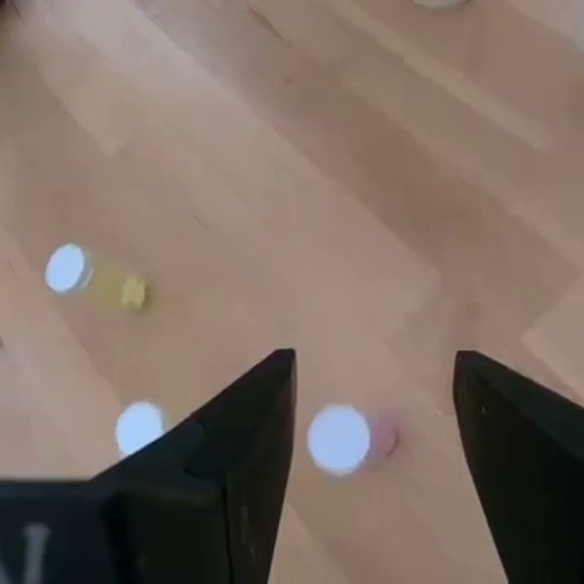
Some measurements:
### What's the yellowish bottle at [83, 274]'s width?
2.3 cm

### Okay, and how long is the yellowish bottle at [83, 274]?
6.2 cm

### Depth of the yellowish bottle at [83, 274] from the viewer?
27.9 cm

